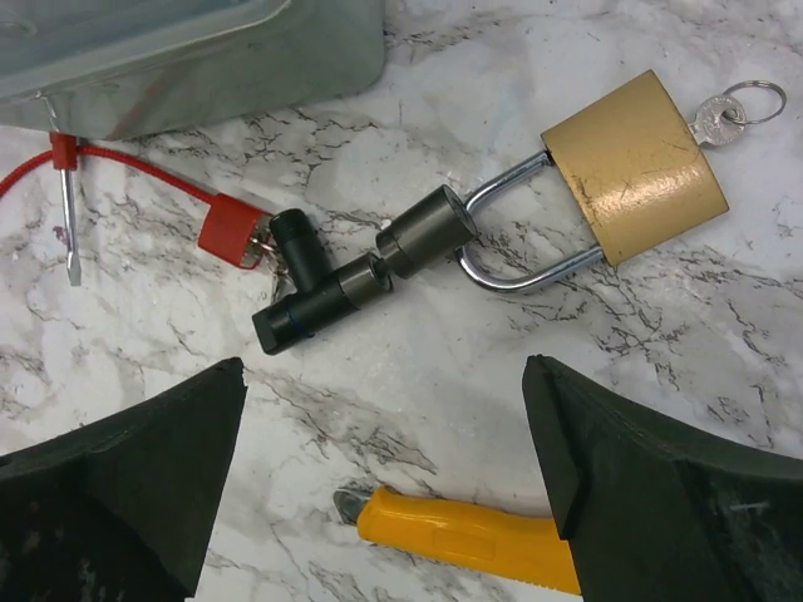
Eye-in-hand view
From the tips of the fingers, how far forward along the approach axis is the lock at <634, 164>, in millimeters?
Looking down the gripper's axis, the fingertips are behind the lock at <634, 164> by 93 mm.

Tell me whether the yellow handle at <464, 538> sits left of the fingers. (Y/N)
N

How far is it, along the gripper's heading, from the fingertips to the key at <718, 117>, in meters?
Along where the gripper points, the separation between its tips and the key at <718, 117> is 0.107 m.

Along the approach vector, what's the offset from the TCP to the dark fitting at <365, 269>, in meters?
Counting only the direction the gripper points, the dark fitting at <365, 269> is ahead of the jaw tips by 0.085 m.

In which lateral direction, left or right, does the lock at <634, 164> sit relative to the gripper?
To reach the lock at <634, 164>, the hand has to go right.

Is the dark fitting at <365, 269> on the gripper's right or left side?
With respect to the fingers, the dark fitting at <365, 269> is located on the left.

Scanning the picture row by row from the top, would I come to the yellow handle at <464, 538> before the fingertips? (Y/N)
N.

